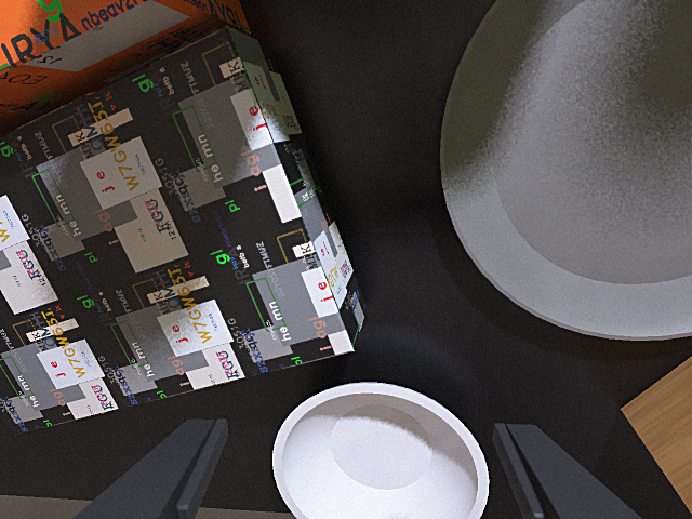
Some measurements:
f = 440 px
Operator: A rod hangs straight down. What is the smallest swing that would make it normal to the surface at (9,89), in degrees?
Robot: 90
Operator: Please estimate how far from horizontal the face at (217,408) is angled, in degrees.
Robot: 0
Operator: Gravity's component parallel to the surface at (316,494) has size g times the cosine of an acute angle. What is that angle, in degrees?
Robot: 45
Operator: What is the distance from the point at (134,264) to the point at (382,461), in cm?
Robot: 13.9
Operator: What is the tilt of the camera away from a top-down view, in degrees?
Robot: 20
